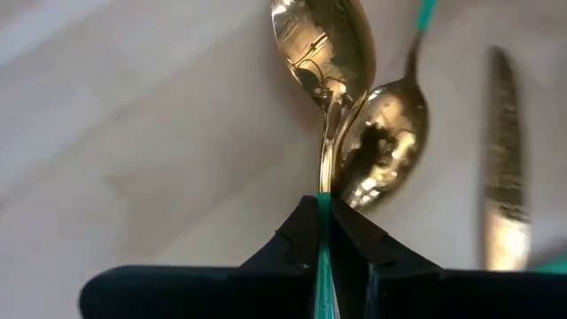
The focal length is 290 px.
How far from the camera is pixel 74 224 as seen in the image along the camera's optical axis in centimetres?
10.5

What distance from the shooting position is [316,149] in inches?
4.66

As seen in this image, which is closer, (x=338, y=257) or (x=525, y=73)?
(x=338, y=257)

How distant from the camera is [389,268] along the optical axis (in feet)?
0.188

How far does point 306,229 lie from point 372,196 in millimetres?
47

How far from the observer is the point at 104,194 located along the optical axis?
0.349 feet

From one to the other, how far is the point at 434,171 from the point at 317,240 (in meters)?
0.080

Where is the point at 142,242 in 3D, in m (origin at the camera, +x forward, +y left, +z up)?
(0.108, 0.055, -0.030)

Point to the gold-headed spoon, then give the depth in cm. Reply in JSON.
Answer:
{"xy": [325, 53], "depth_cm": 10.8}

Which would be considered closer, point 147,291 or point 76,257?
point 147,291

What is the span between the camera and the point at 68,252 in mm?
104

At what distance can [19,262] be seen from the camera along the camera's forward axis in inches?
4.02

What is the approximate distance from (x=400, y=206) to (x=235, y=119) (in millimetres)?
79

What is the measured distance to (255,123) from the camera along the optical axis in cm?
11.5

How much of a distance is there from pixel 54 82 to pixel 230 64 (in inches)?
2.53

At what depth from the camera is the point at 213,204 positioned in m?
0.112

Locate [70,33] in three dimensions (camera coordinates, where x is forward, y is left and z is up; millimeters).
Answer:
(105, 80, 48)
